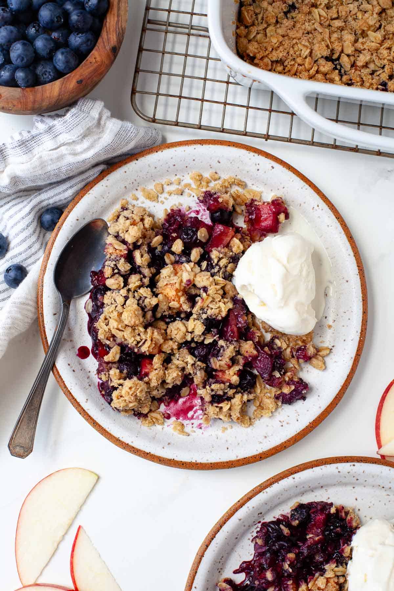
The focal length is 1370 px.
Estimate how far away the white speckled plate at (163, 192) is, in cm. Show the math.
Opposite edges: (36, 304), (367, 304)
Physical size across the line of sight ≈ 21.2 cm
Size in pixels = 367 - 36 = 331 px
Depth = focal length * physical size / size in pixels = 1370 * 21.2 / 331 = 87.7 cm
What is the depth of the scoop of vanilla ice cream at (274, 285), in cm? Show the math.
Opposite edges: (286, 234), (287, 334)
Physical size across the line of sight ≈ 6.3 cm
Size in pixels = sqrt((287 - 286)^2 + (334 - 234)^2) = 100 px
Depth = focal length * physical size / size in pixels = 1370 * 6.3 / 100 = 86.3 cm
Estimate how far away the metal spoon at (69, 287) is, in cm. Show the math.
Opposite edges: (99, 218), (10, 454)
Physical size across the line of sight ≈ 16.2 cm
Size in pixels = sqrt((99 - 10)^2 + (454 - 218)^2) = 252 px
Depth = focal length * physical size / size in pixels = 1370 * 16.2 / 252 = 88.1 cm
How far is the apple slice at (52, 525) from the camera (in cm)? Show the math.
Opposite edges: (89, 471), (22, 584)
Physical size across the line of sight ≈ 8.6 cm
Size in pixels = sqrt((89 - 22)^2 + (584 - 471)^2) = 131 px
Depth = focal length * physical size / size in pixels = 1370 * 8.6 / 131 = 89.9 cm
